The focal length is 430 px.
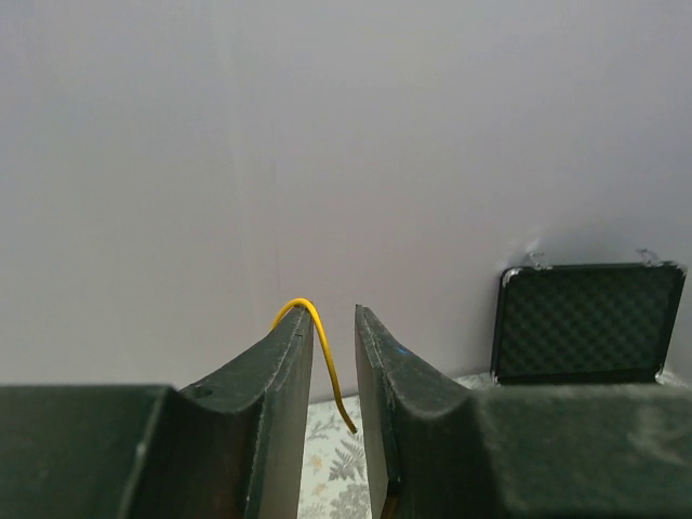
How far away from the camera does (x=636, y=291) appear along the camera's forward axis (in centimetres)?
68.5

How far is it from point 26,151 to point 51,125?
40 mm

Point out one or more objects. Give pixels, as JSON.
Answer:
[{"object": "single yellow strand", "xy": [328, 360]}]

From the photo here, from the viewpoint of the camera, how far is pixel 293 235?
55.8cm

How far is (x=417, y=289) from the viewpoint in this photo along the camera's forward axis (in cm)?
65.7

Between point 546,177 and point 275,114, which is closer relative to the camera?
point 275,114

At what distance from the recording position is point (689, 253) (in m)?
0.767

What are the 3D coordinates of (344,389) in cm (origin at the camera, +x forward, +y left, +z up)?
(73.7, -1.2, -22.0)

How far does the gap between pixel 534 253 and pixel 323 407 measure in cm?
43.2

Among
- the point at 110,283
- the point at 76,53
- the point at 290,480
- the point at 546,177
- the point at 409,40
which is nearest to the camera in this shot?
the point at 290,480

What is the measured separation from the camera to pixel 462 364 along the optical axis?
0.776m

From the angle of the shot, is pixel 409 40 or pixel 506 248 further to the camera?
pixel 506 248

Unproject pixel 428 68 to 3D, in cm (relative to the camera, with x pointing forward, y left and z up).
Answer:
(48.5, -10.5, 22.4)

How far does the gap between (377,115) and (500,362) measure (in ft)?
1.511

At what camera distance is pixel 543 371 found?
72.4 cm

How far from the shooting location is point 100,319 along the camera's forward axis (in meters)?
0.557

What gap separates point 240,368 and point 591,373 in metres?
0.810

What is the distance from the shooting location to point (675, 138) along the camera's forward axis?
625 mm
